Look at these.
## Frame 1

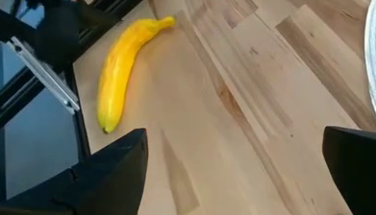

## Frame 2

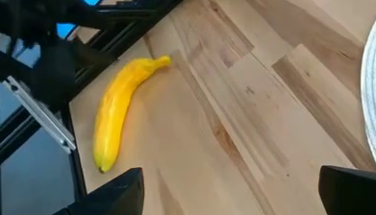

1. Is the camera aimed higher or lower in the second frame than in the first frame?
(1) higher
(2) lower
1
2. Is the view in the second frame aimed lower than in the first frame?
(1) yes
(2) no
2
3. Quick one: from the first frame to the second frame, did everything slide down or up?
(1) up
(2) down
2
